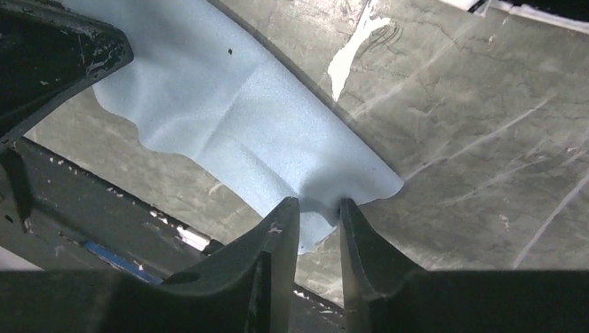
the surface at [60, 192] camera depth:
23.6 centimetres
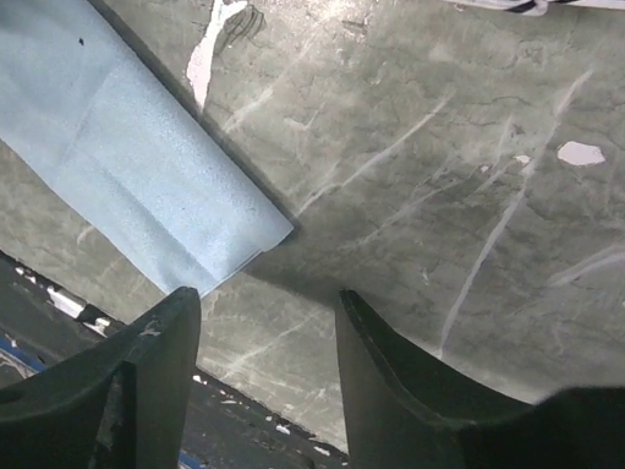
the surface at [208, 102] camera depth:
13.6 centimetres
